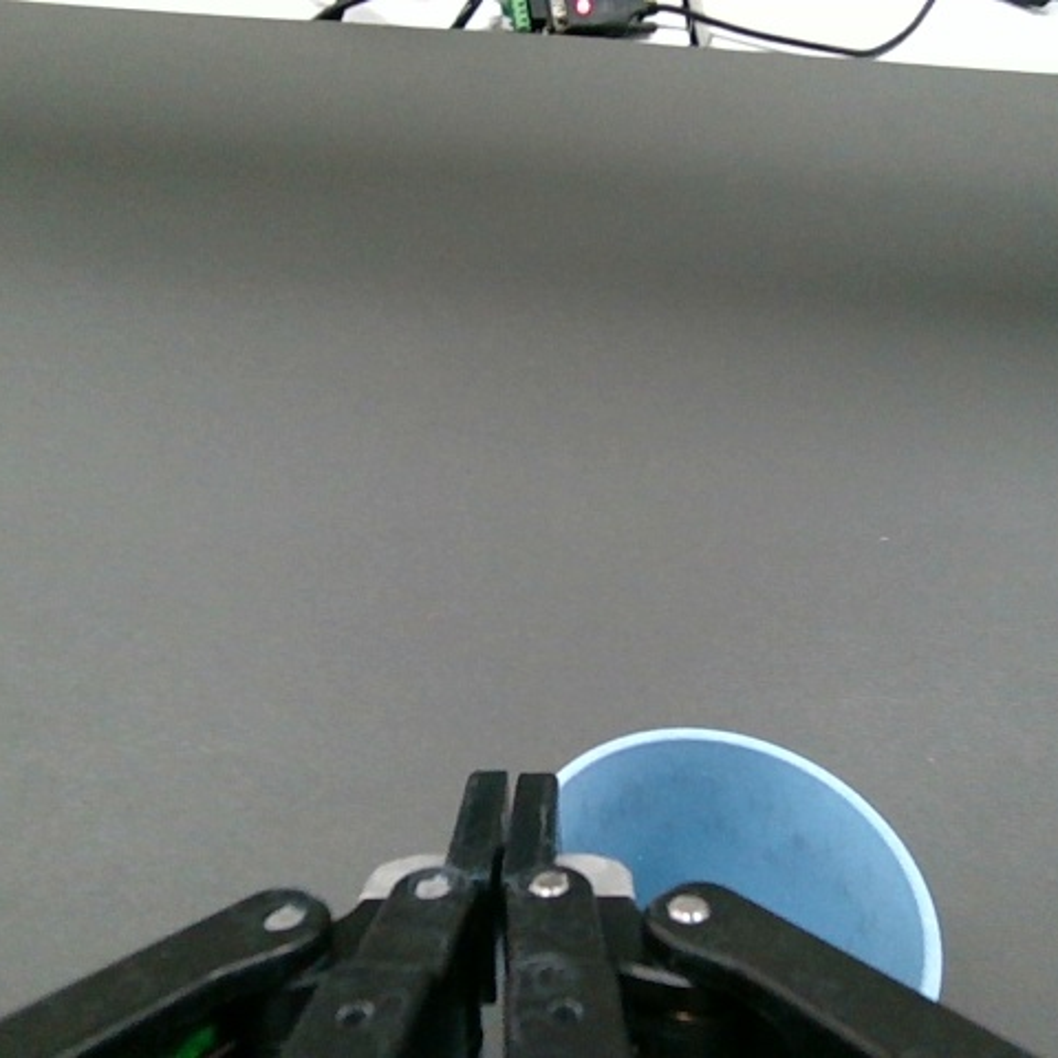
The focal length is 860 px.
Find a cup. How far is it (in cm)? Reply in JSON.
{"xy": [682, 803], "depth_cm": 17.7}
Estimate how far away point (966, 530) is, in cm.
34.0
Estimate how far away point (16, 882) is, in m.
0.25
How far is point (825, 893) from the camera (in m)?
0.17
